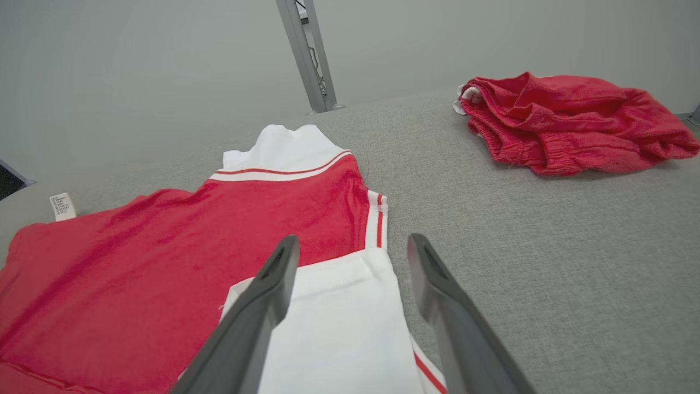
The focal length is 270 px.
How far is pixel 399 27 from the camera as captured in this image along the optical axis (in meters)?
0.557

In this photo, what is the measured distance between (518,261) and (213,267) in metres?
0.228

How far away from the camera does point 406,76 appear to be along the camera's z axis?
2.069 ft

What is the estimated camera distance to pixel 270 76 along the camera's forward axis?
2.048ft

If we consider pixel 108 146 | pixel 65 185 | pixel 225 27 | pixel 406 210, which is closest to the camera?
pixel 406 210

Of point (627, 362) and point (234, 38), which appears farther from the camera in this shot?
point (234, 38)

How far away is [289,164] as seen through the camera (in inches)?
11.46

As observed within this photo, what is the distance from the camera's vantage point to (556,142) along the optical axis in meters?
0.211

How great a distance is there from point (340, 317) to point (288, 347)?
0.036m

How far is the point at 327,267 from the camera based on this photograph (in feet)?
0.643

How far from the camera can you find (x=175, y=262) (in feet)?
0.756

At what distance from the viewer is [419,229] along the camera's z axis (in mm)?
211

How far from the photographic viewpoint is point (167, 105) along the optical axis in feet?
2.190

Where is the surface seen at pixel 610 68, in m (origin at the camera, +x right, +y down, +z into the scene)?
(0.595, -0.344, 0.586)

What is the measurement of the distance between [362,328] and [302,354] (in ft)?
0.127

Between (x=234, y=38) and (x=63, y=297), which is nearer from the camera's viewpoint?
(x=63, y=297)

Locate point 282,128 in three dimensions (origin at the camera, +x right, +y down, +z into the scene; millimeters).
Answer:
(-84, -111, 335)

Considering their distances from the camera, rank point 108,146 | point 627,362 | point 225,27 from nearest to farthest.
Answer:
point 627,362 → point 225,27 → point 108,146

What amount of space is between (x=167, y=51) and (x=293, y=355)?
0.718 meters

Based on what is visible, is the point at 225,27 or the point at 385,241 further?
the point at 225,27

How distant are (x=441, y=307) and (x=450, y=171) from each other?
198mm

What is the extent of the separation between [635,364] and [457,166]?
18.0 cm

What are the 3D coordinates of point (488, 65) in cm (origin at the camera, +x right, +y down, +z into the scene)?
(31.4, -34.6, 60.1)
